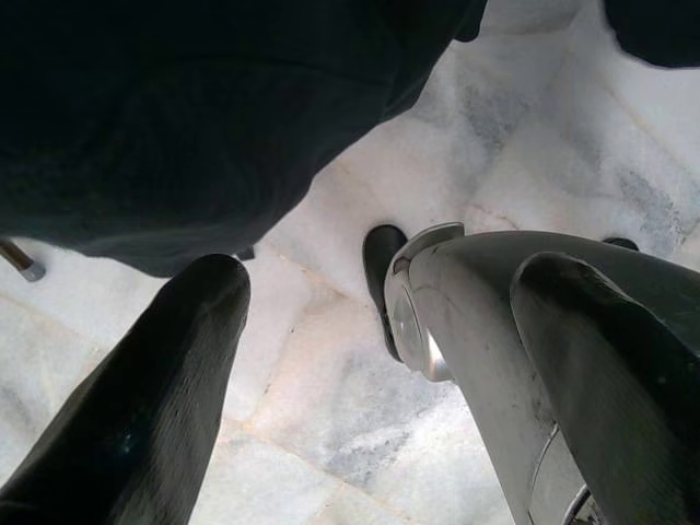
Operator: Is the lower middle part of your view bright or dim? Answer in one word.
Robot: Bright
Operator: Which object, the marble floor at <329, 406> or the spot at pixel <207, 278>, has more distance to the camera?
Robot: Comparing how far the marble floor at <329, 406> and the spot at pixel <207, 278> are from the camera, the farther is the marble floor at <329, 406>.
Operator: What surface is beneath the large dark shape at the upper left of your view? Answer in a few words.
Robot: A pale marble-like floor
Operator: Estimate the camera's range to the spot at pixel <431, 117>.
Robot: The distance from the camera to the spot at pixel <431, 117> comes out to 59.4 centimeters.
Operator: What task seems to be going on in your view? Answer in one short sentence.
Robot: No clear task can be made out, as your gripper fingers are just held open above the floor.
